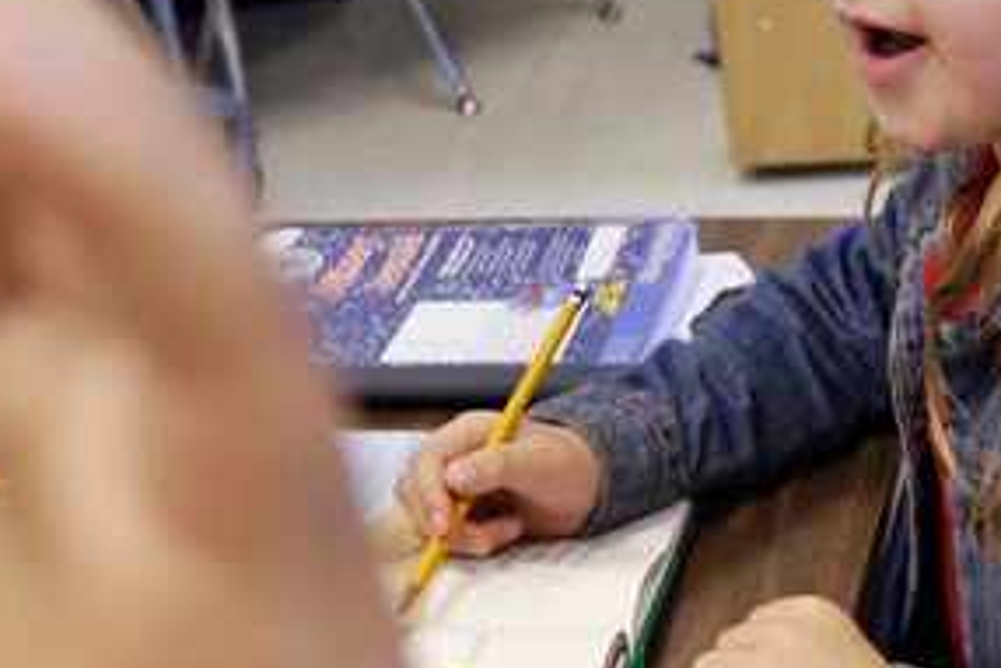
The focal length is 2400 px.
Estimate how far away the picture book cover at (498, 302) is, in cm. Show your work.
Endpoints: (278, 256), (699, 256)
True size ≈ 25.9 cm
Size in the image = 699 − 278 = 421 px
Depth = focal length × true size ÷ size in the image = 2400 × 25.9 ÷ 421 = 147.6 cm
